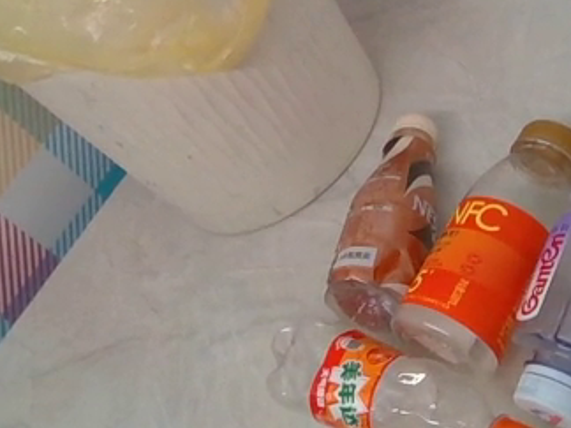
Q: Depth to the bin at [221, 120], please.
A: 47.7 centimetres
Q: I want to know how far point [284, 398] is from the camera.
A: 44.1 centimetres
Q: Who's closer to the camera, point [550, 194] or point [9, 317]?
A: point [550, 194]
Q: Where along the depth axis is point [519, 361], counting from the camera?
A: 38.5 centimetres
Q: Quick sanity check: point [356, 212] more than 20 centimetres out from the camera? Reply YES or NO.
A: YES
